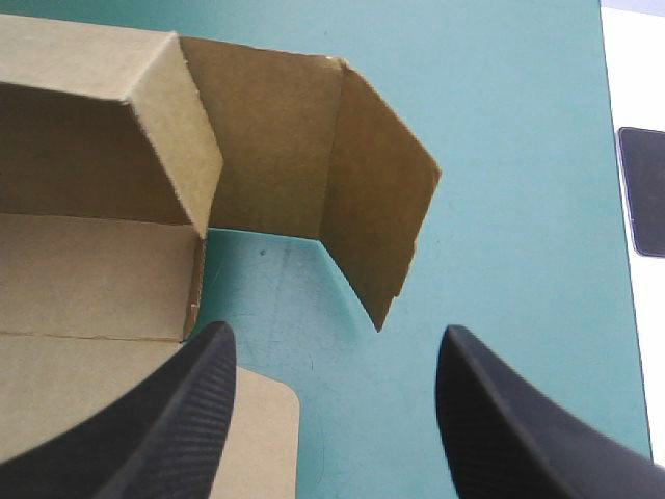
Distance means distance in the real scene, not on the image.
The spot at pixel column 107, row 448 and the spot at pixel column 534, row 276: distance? roughly 451 mm
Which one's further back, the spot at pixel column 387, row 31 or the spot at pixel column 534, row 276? the spot at pixel column 387, row 31
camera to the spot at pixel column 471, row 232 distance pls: roughly 475 mm
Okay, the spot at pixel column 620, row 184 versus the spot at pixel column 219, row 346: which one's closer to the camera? the spot at pixel column 219, row 346
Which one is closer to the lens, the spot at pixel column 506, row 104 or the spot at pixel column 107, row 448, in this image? the spot at pixel column 107, row 448
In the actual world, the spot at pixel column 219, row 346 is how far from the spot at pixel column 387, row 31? roughly 506 mm
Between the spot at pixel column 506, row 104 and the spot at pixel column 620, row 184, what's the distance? roughly 137 mm
